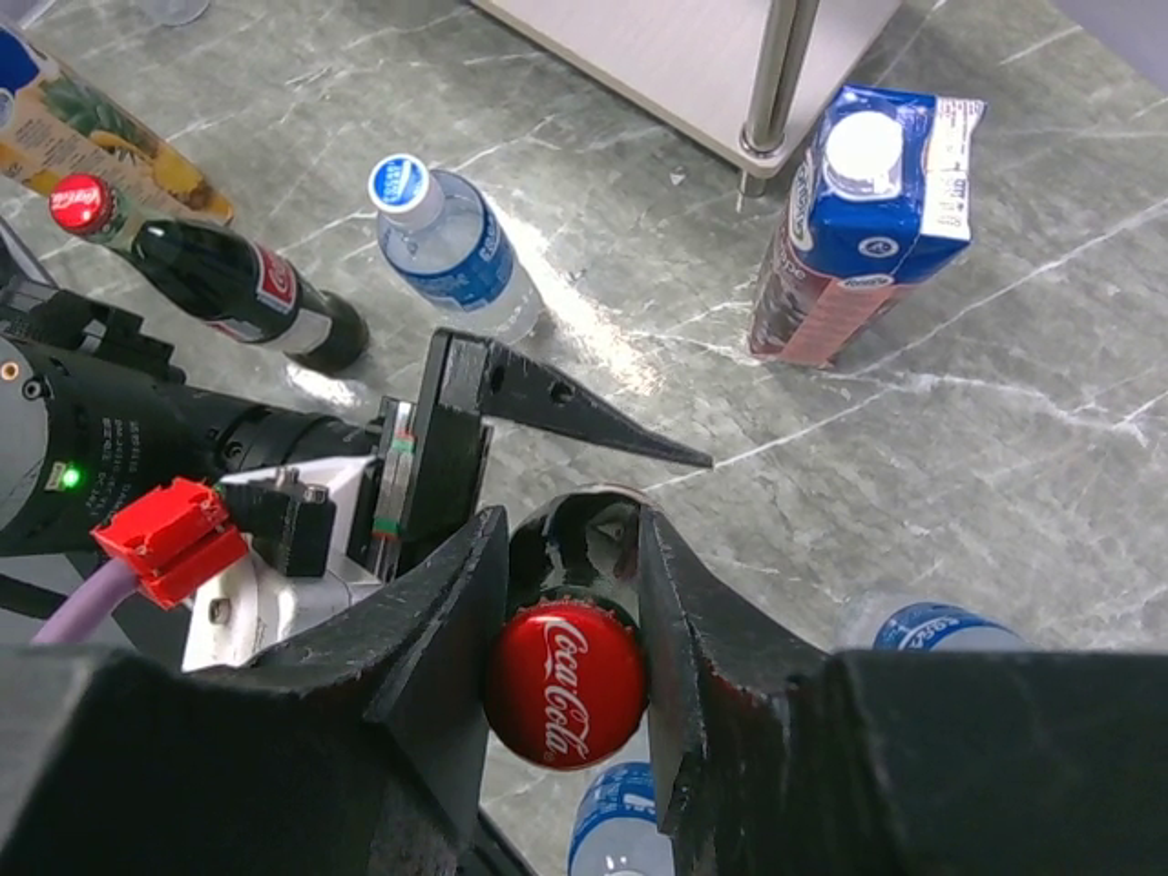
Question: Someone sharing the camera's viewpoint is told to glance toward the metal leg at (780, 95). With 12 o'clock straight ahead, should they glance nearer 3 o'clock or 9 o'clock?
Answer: 3 o'clock

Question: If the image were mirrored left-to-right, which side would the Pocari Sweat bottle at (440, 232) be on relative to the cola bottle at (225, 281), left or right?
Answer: left

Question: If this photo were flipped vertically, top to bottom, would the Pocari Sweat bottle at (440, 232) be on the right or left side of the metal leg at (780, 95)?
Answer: left

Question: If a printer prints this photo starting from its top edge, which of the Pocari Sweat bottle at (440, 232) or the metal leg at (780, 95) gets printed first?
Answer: the metal leg

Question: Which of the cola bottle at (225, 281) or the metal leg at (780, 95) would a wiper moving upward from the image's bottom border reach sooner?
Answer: the cola bottle

